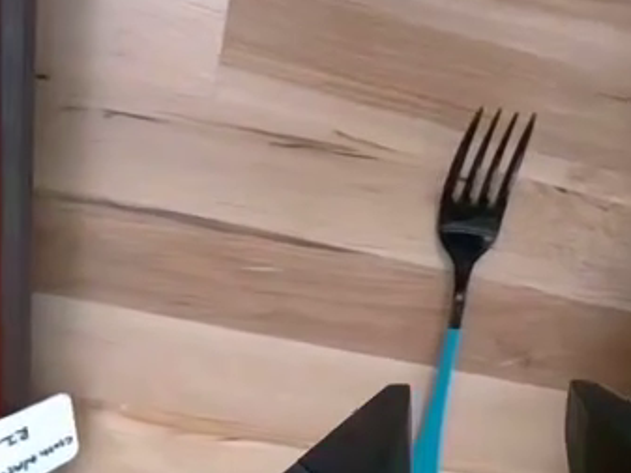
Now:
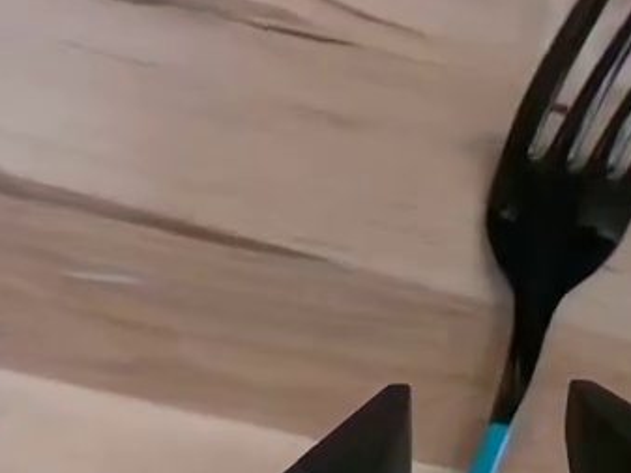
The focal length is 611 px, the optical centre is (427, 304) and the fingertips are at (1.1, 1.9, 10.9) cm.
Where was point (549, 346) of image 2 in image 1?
[470, 290]
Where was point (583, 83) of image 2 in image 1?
[470, 168]
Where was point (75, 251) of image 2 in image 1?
[248, 256]
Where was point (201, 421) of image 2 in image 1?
[301, 346]
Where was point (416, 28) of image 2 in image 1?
[401, 151]
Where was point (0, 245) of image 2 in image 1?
[212, 256]
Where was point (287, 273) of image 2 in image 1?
[349, 261]
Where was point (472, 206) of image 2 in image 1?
[431, 224]
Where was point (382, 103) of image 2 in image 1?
[389, 181]
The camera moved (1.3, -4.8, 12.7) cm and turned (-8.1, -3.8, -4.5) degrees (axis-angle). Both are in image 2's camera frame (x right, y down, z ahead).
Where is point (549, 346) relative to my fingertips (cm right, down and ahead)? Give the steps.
Same point in image 1: (470, 290)
Lens distortion: small
Corrected for the turn = (470, 290) rotated by (8.1, 3.8, 4.5) degrees = (516, 207)
Disparity in y = 207 − 346 = -139 px
Pixels from centre = 207 − 304 = -97 px
Depth = (focal length × move down − pixels from centre × move ahead) / disparity = (611 × (-4.8) − (-97) × 12.7) / (-139) = (-2932.8 − (-1231.9)) / (-139) = -1700.9 / (-139) = 12.2 cm
Right of the camera = (x − centre x) × depth / focal length = (549 − 427) × 12.2 / 611 = 2.4 cm
Down from the camera = (y − centre y) × depth / focal length = (346 − 304) × 12.2 / 611 = 0.8 cm
From the fingertips = (right, down, depth) − fingertips = (2.4, 0.8, 12.2) − (1.1, 1.9, 10.9) = (1.3, -1.1, 1.3) cm
Would the fingertips close on that exact spot? no
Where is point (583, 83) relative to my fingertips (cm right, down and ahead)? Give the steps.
Same point in image 1: (470, 168)
Lens distortion: small
Corrected for the turn = (470, 168) rotated by (8.1, 3.8, 4.5) degrees = (528, 78)
Disparity in x = 528 − 583 = -55 px
Pixels from centre = 528 − 427 = 101 px
Depth = (focal length × move right − pixels from centre × move ahead) / disparity = (611 × 1.3 − 101 × 12.7) / (-55) = (794.3 − 1282.7) / (-55) = -488.4 / (-55) = 8.9 cm
Right of the camera = (x − centre x) × depth / focal length = (583 − 427) × 8.9 / 611 = 2.3 cm
Down from the camera = (y − centre y) × depth / focal length = (83 − 304) × 8.9 / 611 = -3.2 cm
From the fingertips = (right, down, depth) − fingertips = (2.3, -3.2, 8.9) − (1.1, 1.9, 10.9) = (1.2, -5.1, -2.0) cm
Would the fingertips close on that exact spot? no
